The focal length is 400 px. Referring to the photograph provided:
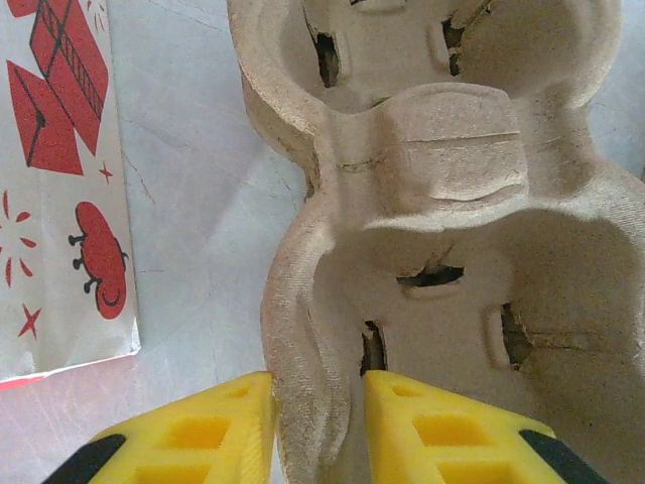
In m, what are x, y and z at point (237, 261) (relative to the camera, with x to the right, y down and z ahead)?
(-0.032, 0.007, 0.159)

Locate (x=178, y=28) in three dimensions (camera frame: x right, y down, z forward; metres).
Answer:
(-0.062, -0.096, 0.176)

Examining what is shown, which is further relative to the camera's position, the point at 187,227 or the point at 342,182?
the point at 187,227

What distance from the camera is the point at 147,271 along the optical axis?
6.11 inches

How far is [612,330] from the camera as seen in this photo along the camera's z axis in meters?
0.094

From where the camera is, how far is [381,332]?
119mm

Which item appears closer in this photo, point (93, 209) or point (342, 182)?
point (342, 182)

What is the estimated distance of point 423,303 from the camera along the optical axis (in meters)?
0.123

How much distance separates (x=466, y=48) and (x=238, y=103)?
0.093 metres

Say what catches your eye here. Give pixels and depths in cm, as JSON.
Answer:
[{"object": "red-printed paper bag", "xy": [60, 182], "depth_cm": 11.1}, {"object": "pulp cup carrier", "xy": [443, 182], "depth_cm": 9.4}]

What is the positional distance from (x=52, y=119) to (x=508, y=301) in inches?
5.66

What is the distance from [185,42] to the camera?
6.88 inches

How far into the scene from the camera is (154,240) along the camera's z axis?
0.518ft

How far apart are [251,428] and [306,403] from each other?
0.060 ft

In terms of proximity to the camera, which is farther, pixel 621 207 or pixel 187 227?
pixel 187 227

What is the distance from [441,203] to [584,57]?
0.055m

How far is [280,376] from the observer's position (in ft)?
0.274

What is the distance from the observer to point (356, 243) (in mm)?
102
